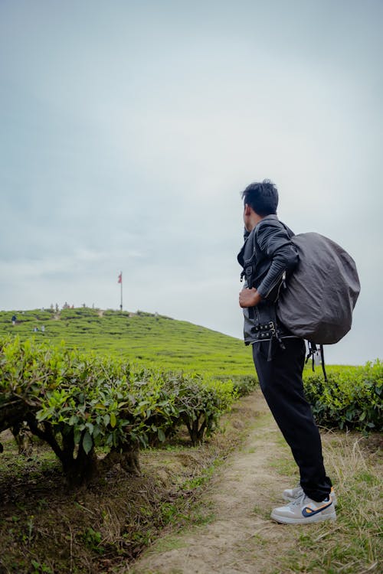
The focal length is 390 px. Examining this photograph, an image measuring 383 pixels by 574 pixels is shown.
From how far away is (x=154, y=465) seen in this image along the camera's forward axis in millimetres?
3844

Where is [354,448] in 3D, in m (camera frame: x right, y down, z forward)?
(1.57, 1.55, 3.71)

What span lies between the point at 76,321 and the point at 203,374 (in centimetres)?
3192

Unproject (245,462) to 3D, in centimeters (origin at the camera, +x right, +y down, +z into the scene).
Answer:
(59, 191, 419)

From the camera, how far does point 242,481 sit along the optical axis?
3398 millimetres

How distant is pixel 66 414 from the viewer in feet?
8.11

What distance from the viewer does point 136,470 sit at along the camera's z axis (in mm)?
3352

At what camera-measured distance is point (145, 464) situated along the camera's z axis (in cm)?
386

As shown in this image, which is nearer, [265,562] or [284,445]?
[265,562]

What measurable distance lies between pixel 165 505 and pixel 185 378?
205 centimetres

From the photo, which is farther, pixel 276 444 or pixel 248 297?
pixel 276 444

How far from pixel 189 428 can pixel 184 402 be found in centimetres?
79

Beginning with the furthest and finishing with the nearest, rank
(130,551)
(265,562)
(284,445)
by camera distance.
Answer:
(284,445) → (130,551) → (265,562)

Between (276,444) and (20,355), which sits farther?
(276,444)

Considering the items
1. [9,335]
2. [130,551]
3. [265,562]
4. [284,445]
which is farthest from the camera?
[284,445]

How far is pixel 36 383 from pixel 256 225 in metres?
1.77

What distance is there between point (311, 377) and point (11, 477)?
509 centimetres

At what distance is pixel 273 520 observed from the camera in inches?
98.4

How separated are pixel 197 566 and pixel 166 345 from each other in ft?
72.5

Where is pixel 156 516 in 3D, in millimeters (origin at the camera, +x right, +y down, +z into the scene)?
(-258, 1697, 2855)

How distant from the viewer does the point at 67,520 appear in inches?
94.9

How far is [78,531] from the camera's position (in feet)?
7.84

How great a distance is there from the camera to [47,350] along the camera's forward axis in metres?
2.84
